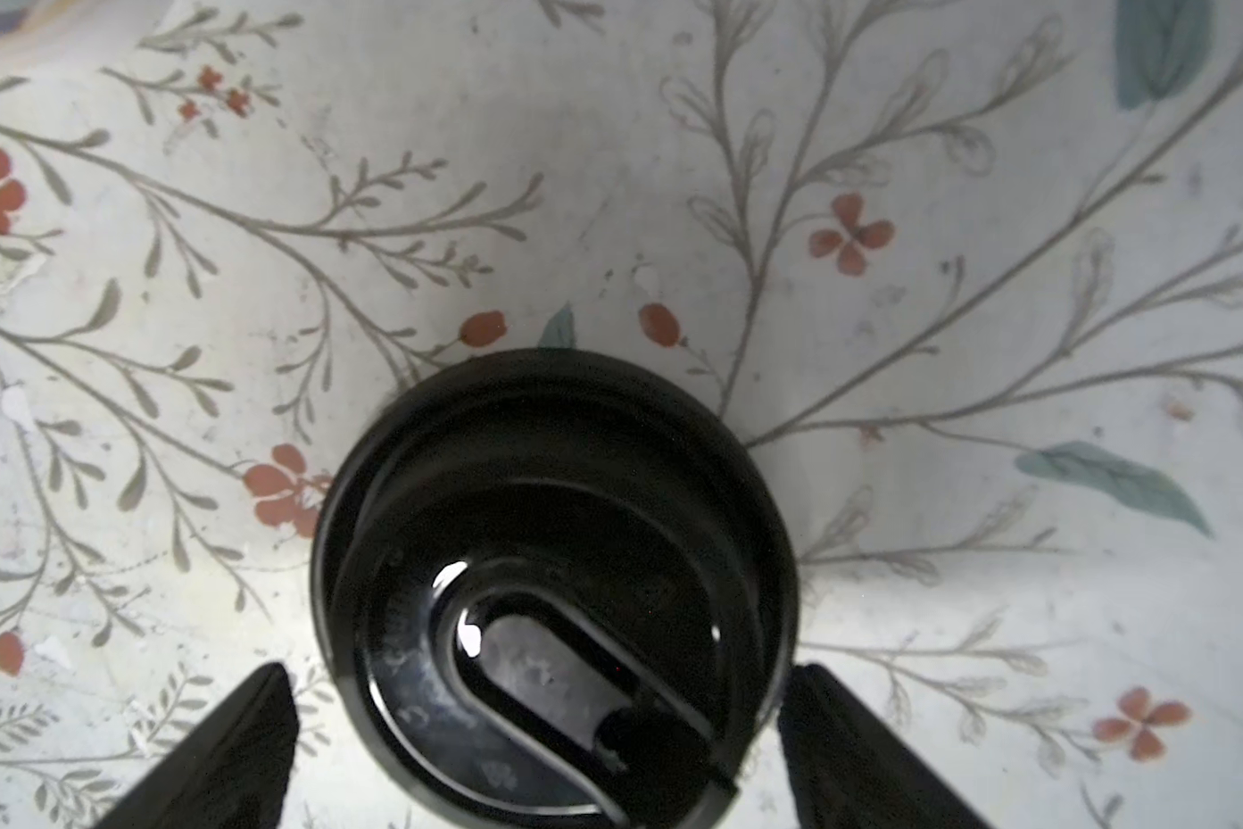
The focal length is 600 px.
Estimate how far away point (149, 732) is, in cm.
13.6
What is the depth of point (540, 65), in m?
0.099
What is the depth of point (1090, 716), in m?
0.114
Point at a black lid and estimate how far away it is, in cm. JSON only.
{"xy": [552, 560], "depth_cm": 9.5}
